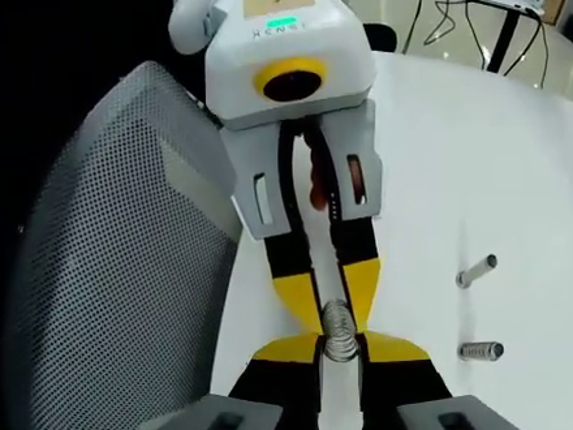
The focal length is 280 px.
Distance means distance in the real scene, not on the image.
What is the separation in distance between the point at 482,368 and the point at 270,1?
295mm

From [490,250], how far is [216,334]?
302 millimetres

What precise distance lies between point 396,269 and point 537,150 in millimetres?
292

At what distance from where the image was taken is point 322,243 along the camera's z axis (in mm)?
261

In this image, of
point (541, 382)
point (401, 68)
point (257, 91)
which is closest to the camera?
point (257, 91)

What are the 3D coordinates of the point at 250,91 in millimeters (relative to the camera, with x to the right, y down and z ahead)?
(-15, -47, 99)

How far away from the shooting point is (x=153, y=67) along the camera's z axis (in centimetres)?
18.8

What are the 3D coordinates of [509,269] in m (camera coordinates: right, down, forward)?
(0.223, 0.056, 0.209)

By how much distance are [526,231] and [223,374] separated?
1.147ft

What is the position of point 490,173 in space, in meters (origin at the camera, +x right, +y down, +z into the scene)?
(0.241, -0.051, 0.263)

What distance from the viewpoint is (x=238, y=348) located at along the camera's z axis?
22.7 centimetres

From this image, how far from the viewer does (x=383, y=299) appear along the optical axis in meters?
0.23

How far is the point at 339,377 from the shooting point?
200mm

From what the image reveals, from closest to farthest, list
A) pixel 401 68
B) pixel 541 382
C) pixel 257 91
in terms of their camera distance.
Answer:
pixel 257 91 < pixel 541 382 < pixel 401 68

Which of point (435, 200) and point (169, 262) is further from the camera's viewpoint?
point (435, 200)

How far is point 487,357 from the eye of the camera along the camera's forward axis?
14.5 centimetres

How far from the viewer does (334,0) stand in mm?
76

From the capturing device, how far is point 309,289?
14.3cm

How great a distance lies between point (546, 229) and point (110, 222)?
43.7cm

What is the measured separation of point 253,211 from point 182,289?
0.483 ft

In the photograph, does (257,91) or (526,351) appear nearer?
(257,91)

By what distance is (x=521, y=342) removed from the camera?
0.17m

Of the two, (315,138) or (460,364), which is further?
(460,364)
